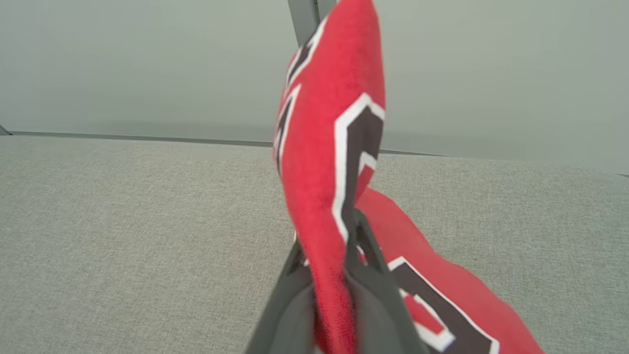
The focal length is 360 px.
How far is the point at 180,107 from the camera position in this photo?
0.802 metres

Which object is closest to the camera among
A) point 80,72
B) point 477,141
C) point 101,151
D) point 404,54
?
point 101,151

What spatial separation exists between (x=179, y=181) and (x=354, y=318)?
0.394m

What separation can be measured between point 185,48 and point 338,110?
664 mm

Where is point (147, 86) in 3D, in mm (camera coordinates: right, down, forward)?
(-349, -189, 770)

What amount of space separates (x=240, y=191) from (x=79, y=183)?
0.696ft

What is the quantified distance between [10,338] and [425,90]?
63.2 cm

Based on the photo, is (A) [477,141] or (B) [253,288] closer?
(B) [253,288]

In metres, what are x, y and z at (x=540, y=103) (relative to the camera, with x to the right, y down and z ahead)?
(0.369, -0.120, 0.583)

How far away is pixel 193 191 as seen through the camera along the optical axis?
413 millimetres

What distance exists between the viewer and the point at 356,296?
2.84 inches

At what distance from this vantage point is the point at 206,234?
37.1cm

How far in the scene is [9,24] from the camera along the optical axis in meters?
0.709

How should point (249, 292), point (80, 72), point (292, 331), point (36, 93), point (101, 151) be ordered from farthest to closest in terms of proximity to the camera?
point (36, 93) > point (80, 72) > point (101, 151) > point (249, 292) > point (292, 331)

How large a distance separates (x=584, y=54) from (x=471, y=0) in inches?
7.32

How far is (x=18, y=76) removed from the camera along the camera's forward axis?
83.9cm

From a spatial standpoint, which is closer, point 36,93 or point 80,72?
point 80,72

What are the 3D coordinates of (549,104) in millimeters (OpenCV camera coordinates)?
(384, -118, 582)

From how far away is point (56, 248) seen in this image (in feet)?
1.276

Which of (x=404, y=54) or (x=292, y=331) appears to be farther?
(x=404, y=54)

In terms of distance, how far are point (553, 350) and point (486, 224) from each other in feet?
0.380

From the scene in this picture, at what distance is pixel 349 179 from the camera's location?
84mm

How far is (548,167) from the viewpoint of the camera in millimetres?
384
